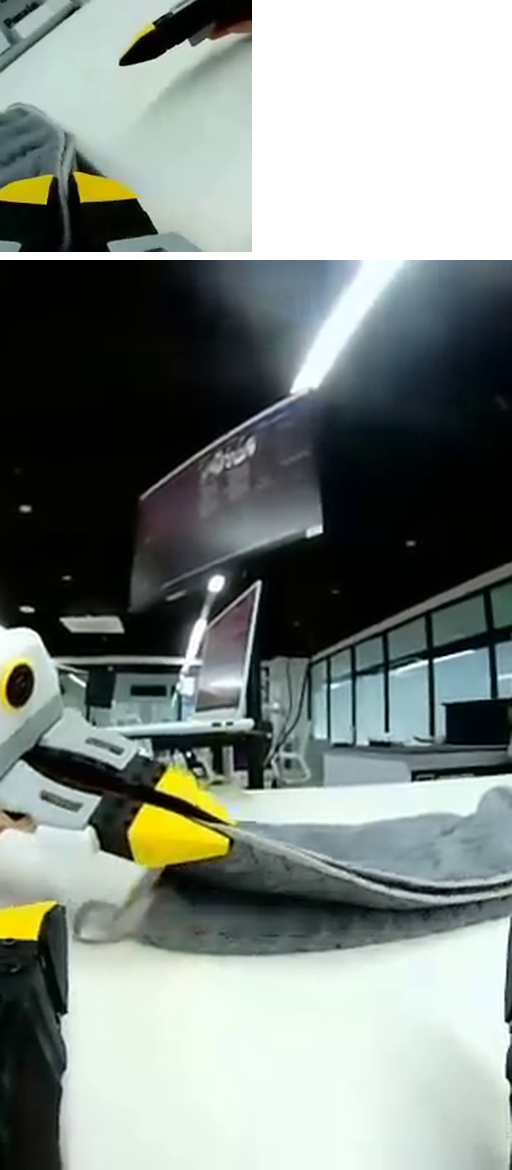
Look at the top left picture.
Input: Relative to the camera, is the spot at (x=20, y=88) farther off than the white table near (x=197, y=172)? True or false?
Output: True
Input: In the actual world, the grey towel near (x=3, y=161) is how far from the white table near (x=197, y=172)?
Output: Roughly 19.3 centimeters
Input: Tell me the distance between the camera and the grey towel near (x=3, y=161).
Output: Roughly 24.2 centimeters
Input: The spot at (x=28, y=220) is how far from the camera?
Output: Roughly 7.2 centimeters
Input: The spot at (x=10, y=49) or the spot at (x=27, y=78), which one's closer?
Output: The spot at (x=27, y=78)
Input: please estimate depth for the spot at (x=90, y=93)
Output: Roughly 33.6 centimeters
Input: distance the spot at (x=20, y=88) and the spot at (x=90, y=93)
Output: Roughly 31.1 centimeters
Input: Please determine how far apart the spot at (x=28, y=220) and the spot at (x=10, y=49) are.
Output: Roughly 232.0 centimeters
